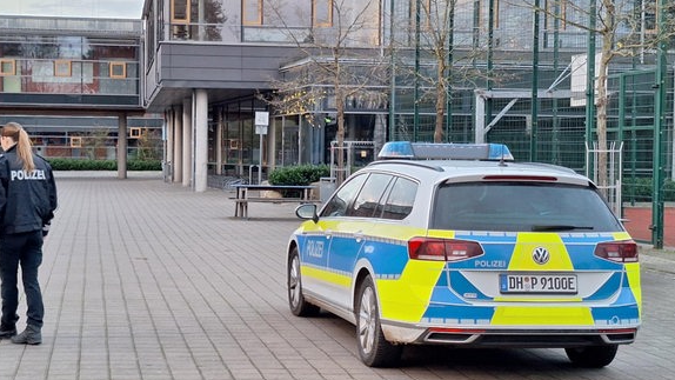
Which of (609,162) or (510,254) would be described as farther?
(609,162)

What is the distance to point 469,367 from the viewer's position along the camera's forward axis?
339 inches

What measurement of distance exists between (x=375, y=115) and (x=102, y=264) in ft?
68.8

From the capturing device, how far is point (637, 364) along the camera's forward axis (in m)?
8.88

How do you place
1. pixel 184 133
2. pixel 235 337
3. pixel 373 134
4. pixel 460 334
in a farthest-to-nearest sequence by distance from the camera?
1. pixel 184 133
2. pixel 373 134
3. pixel 235 337
4. pixel 460 334

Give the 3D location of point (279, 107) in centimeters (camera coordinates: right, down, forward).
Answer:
(-202, -286, 3929)

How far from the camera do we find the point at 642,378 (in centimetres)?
832

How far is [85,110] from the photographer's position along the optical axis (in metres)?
64.0

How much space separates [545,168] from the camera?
341 inches

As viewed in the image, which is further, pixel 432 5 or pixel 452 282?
pixel 432 5

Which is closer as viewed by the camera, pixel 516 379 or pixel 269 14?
pixel 516 379

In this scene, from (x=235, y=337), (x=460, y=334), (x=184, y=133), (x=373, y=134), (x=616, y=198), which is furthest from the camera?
(x=184, y=133)

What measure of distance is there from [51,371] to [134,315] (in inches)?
113

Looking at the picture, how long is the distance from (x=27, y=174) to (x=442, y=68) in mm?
14503

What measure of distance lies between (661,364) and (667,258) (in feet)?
27.7

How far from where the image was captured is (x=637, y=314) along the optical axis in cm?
809

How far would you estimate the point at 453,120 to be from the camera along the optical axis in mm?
31492

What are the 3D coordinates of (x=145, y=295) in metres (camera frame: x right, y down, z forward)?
(-2.14, 1.18, 12.54)

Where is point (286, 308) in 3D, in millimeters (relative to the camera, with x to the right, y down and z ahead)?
(-525, 1218, 11597)

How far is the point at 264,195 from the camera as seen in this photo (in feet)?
126

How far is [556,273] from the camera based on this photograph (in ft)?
25.7

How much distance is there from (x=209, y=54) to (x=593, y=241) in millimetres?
32578

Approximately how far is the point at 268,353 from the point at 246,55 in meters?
31.5
